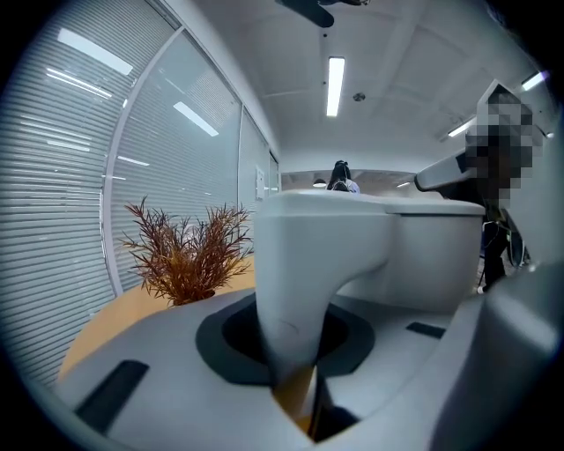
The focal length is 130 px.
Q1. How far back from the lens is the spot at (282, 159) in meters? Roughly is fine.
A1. 3.1

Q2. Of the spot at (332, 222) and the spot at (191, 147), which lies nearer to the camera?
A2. spot at (332, 222)

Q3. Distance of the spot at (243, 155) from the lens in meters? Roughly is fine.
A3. 1.4

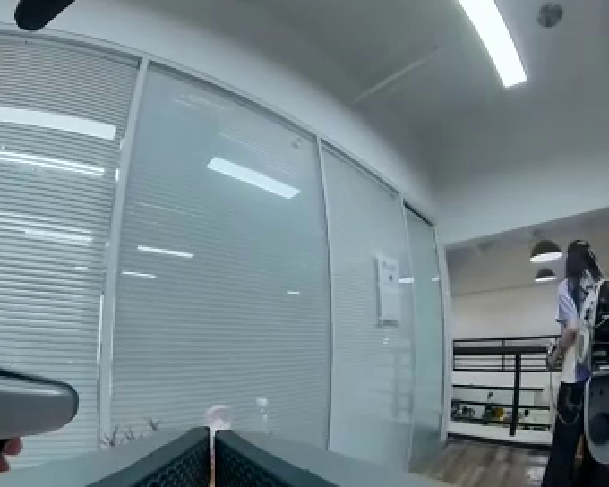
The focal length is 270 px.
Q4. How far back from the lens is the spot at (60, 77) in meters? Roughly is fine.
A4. 0.7

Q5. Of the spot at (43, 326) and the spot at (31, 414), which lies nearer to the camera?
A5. spot at (31, 414)

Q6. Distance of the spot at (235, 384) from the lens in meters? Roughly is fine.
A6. 0.9

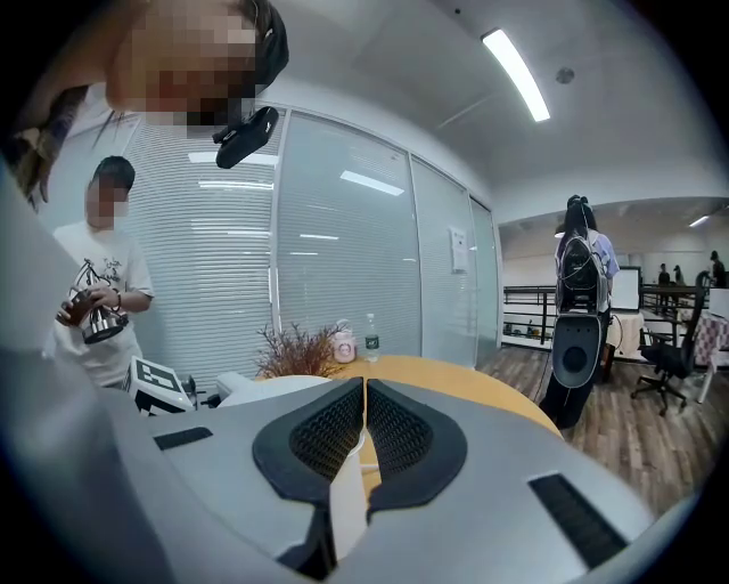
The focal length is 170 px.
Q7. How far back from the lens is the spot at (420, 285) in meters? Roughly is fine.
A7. 1.3

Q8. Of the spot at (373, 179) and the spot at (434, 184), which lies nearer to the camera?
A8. spot at (373, 179)

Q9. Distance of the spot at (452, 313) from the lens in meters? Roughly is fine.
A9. 1.6

